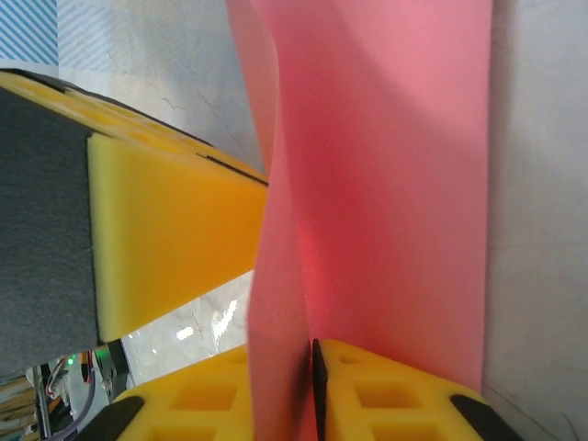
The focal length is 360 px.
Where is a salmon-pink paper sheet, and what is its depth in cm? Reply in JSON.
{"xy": [370, 109], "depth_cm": 8.0}
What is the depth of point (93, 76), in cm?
29.7
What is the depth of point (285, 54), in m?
0.10
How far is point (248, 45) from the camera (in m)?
0.12
